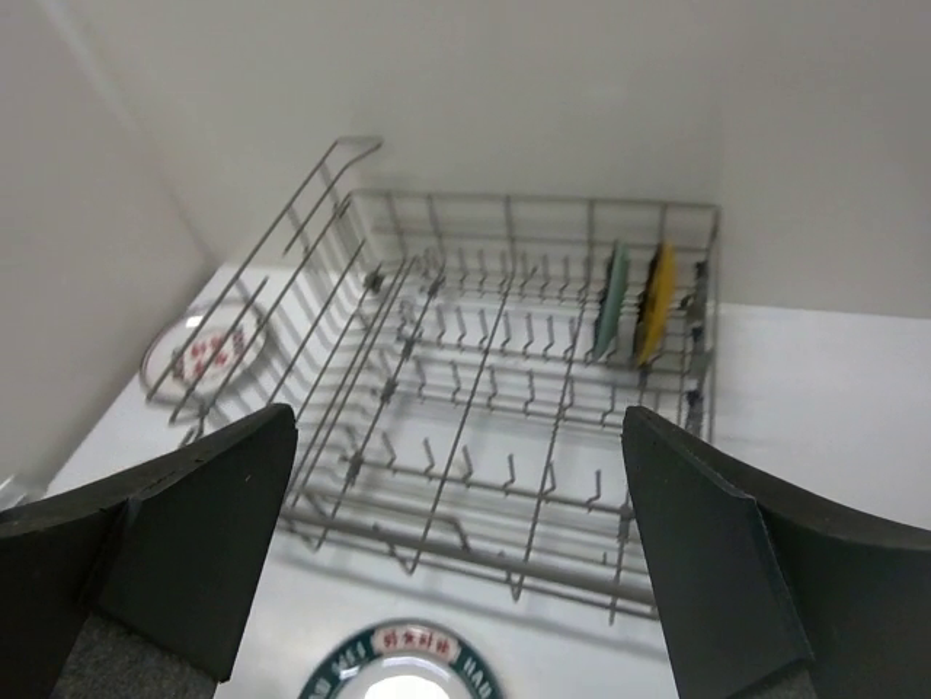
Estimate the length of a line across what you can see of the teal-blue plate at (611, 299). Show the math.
True size: about 12.4 cm
Edges: (601, 355), (623, 246)
Apparent size = sqrt((623 - 601)^2 + (355 - 246)^2) = 111 px
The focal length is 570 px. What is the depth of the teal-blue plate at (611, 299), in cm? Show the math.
Depth = focal length * true size / apparent size = 570 * 12.4 / 111 = 63.7 cm
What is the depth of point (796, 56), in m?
0.532
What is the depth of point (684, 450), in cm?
10.7
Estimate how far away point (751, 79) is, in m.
0.558
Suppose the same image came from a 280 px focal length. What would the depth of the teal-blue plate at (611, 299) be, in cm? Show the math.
Depth = focal length * true size / apparent size = 280 * 12.4 / 111 = 31.3 cm
